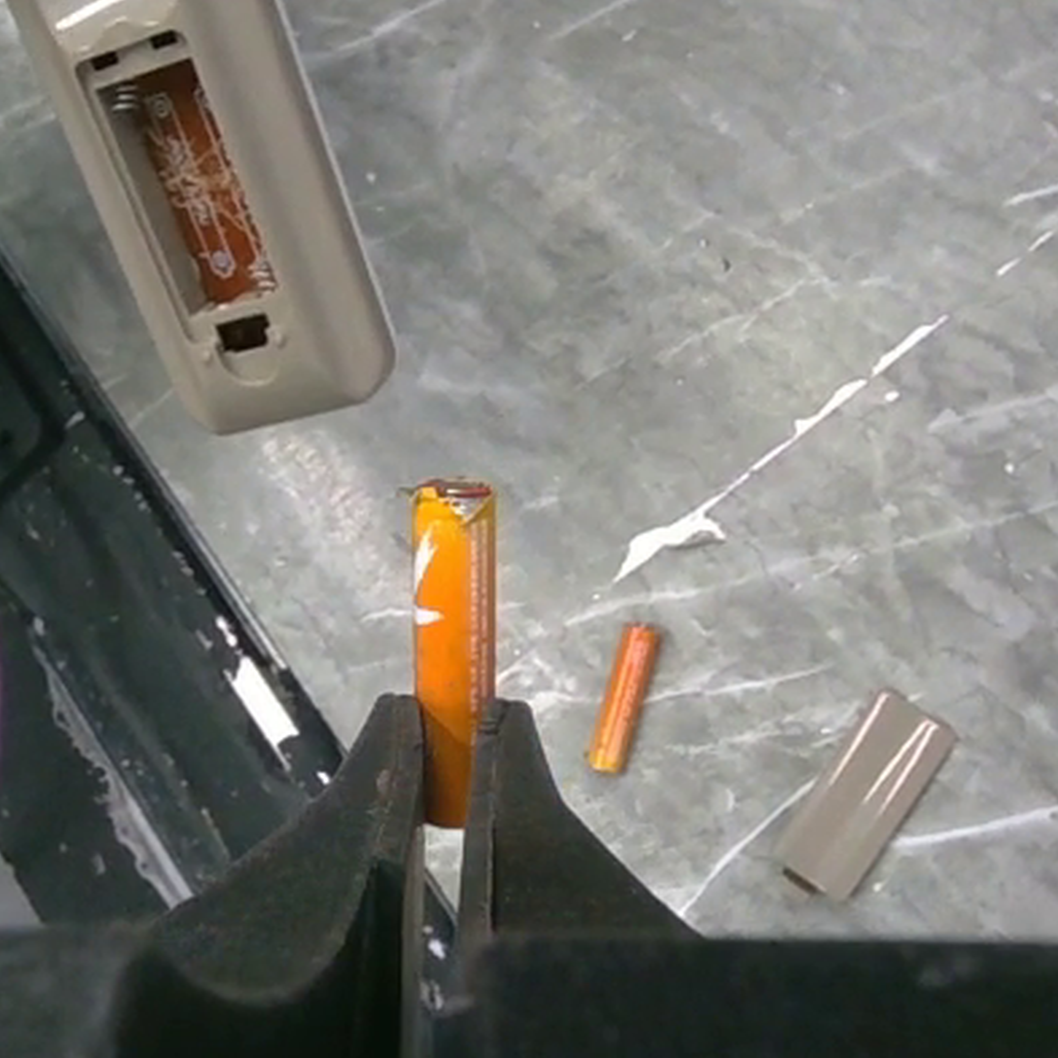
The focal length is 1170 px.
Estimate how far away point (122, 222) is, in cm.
22.8
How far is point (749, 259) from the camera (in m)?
0.335
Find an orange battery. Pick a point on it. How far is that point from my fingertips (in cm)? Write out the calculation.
Where the fingertips would meet: at (457, 715), depth ≈ 14.9 cm
Orange battery: at (636, 647), depth ≈ 33.4 cm
Ahead = object depth - fingertip depth = 33.4 - 14.9 = 18.5 cm
Right of the fingertips ≈ 4.4 cm
Down from the fingertips ≈ 0.4 cm
Straight-line distance = √(ahead² + right² + down²) = √(18.5² + 4.4² + 0.4²) = 19.0 cm
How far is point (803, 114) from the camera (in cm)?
33.1
